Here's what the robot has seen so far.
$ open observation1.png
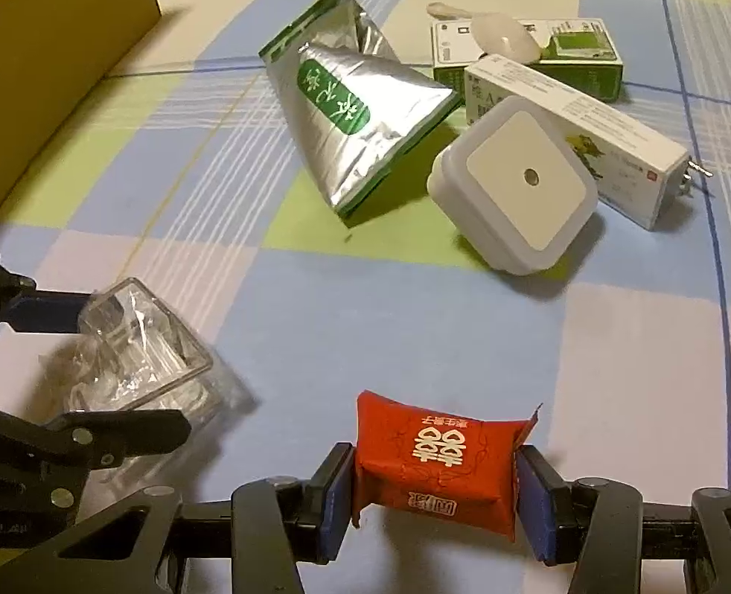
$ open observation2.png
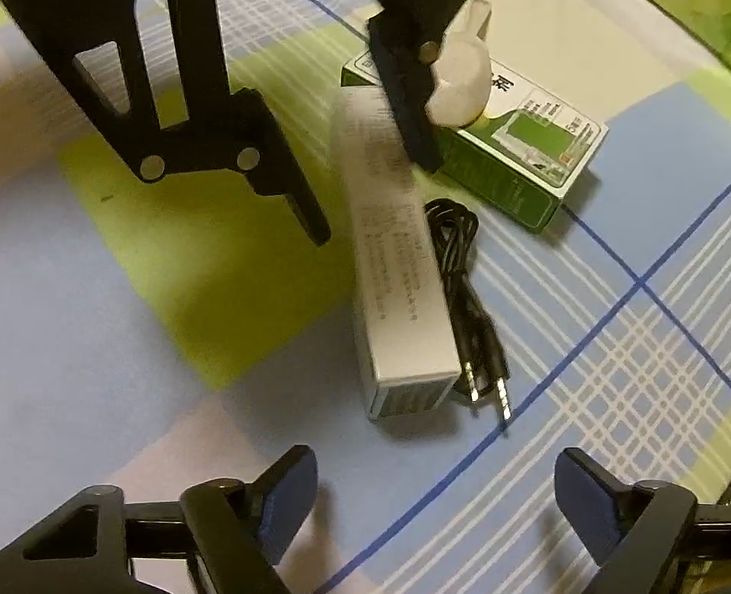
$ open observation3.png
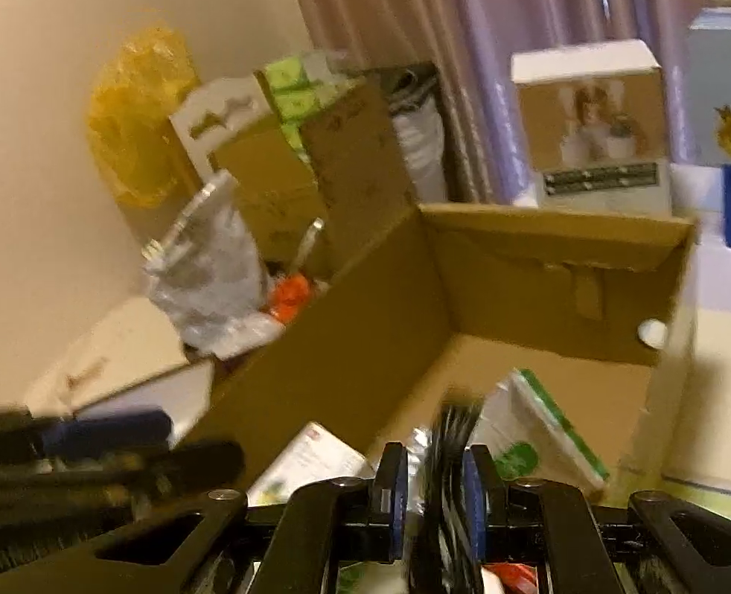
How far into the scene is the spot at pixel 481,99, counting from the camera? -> 1.572 m from the camera.
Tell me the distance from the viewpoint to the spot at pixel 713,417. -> 0.317 m, roughly.
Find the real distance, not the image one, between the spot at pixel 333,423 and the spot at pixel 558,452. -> About 0.153 m, straight-line.
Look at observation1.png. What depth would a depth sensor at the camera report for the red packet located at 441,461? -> 0.130 m.
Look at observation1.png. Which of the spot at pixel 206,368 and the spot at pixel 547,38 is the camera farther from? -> The farther one is the spot at pixel 547,38.
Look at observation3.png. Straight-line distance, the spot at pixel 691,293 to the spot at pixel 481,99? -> approx 1.429 m
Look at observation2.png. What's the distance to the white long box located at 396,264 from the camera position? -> About 0.179 m.
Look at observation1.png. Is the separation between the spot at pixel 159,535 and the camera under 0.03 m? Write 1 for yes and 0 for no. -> 0
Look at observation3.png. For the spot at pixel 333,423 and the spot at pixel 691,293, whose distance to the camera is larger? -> The spot at pixel 333,423.
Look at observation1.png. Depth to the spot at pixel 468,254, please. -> The depth is 0.252 m.
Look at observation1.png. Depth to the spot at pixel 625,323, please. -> Its depth is about 0.217 m.
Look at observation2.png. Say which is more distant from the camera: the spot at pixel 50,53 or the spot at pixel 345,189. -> Looks like the spot at pixel 345,189.
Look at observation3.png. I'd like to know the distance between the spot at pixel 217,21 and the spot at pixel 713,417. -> It comes to 1.904 m.
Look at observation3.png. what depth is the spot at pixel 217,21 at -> Estimated at 1.720 m.
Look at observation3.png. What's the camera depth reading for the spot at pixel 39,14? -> 1.239 m from the camera.
